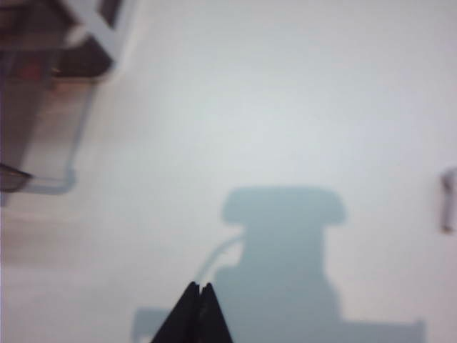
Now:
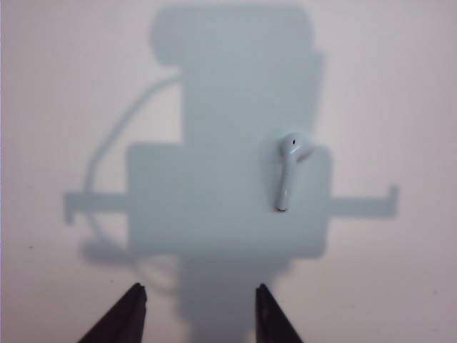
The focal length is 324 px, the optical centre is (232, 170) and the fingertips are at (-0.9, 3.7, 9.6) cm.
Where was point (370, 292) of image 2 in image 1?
out of view
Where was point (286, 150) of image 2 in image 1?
[454, 183]
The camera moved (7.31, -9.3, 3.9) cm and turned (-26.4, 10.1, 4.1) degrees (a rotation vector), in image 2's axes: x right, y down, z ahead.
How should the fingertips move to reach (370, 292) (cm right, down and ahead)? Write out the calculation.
Same point in image 1: out of view, so can't triangulate
Depth by eye ≈ 19.3 cm
Right of the camera = (x − centre x) × depth ÷ focal length = (370 − 232) × 19.3 ÷ 324 = 8.2 cm
Down from the camera = (y − centre y) × depth ÷ focal length = (292 − 170) × 19.3 ÷ 324 = 7.3 cm
Offset = (right, down, depth) − fingertips = (8.2, 7.3, 19.3) − (-0.9, 3.7, 9.6) = (9.1, 3.6, 9.7) cm
Would the fingertips close on that exact spot? no
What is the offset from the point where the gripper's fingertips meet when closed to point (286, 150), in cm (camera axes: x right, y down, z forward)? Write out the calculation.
Same point in image 1: (454, 183)
Lens distortion: small
With the camera's turn undone = (454, 183) rotated by (26.4, -10.1, -4.1) degrees = (390, 17)
Disparity in y = 17 − 150 = -133 px
Pixels from centre = 17 − 170 = -153 px
Depth = (focal length × move down − pixels from centre × move ahead) ÷ disparity = (324 × (-9.3) − (-153) × 3.9) ÷ (-133) = (-3013.2 − (-596.7)) ÷ (-133) = -2416.5 ÷ (-133) = 18.2 cm
Right of the camera = (x − centre x) × depth ÷ focal length = (286 − 232) × 18.2 ÷ 324 = 3.0 cm
Down from the camera = (y − centre y) × depth ÷ focal length = (150 − 170) × 18.2 ÷ 324 = -1.1 cm
Offset = (right, down, depth) − fingertips = (3.0, -1.1, 18.2) − (-0.9, 3.7, 9.6) = (3.9, -4.8, 8.6) cm
Would the fingertips close on that exact spot? no
